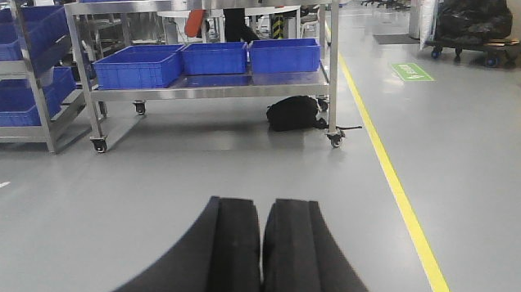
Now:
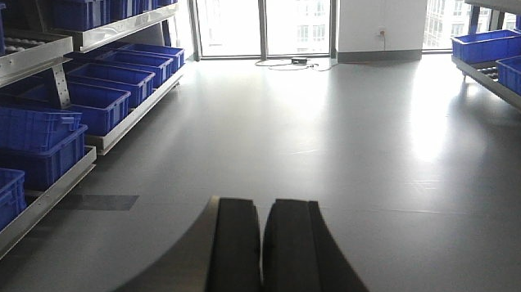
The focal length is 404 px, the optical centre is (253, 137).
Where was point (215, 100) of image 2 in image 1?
hidden
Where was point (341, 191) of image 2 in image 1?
[340, 164]
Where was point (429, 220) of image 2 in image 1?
[417, 187]
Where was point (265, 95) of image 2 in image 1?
hidden
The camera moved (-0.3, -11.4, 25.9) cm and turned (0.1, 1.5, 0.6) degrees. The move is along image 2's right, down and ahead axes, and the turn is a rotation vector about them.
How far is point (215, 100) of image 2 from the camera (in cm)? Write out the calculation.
In image 1: hidden, so can't triangulate
Depth by eye ≈ 340.0 cm
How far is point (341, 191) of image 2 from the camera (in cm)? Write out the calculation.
In image 1: (340, 164)
Lens distortion: small
With the camera's turn undone = (340, 164) rotated by (-0.1, -1.5, -0.6) degrees = (329, 164)
Shift in y = 164 − 191 = -27 px
Pixels from centre = 164 − 137 = 27 px
Depth = (focal length × move down − pixels from centre × move ahead) / shift = (404 × (-11.4) − 27 × 25.9) / (-27) = (-4605.6 − 699.3) / (-27) = -5304.9 / (-27) = 196.5 cm
